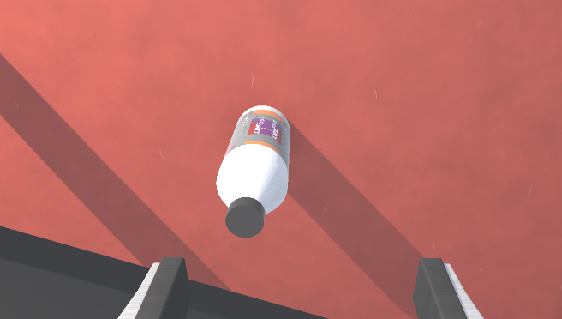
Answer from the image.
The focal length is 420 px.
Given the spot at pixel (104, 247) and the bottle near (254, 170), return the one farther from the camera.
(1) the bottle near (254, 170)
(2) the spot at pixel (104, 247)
(2)
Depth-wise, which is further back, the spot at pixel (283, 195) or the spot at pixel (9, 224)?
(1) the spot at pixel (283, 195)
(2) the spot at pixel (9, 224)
(2)
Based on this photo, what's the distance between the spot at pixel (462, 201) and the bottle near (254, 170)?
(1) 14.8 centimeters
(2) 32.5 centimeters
(2)
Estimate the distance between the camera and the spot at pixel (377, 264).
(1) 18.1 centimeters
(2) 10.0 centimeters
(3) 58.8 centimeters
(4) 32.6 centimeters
(3)
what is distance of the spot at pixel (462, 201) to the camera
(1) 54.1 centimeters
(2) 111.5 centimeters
(1)
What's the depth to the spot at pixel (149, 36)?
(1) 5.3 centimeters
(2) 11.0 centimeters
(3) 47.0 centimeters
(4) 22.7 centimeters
(3)
